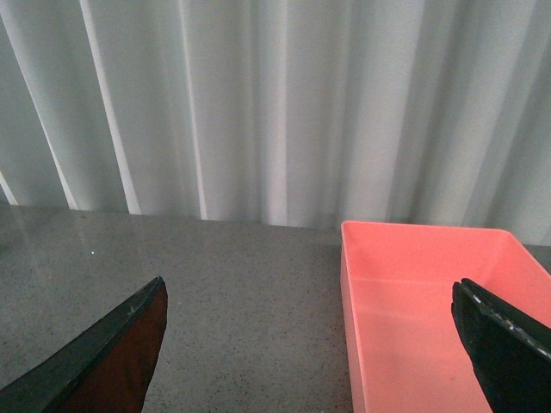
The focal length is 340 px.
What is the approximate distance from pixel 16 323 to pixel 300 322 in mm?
394

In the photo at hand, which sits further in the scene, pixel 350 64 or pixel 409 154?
pixel 409 154

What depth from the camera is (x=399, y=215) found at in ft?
2.267

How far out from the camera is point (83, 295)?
519 mm

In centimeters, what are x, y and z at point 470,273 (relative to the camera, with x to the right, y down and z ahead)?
(30.5, 9.8, 53.3)

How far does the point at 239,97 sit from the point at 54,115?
1.181ft

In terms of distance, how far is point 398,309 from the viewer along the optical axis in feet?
1.609

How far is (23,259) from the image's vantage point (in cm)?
59.8

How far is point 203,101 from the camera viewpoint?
0.592 m

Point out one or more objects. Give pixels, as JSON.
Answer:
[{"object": "bin", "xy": [430, 319]}]

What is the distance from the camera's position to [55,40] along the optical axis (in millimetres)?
591

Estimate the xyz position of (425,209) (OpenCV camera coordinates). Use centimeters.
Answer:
(29.7, -0.2, 67.7)

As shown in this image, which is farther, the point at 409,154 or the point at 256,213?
the point at 256,213

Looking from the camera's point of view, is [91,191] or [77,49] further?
[91,191]

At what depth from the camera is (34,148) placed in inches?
28.05

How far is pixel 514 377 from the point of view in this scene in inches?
3.00

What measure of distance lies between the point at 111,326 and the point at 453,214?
67.4cm

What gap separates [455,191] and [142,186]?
0.608 metres
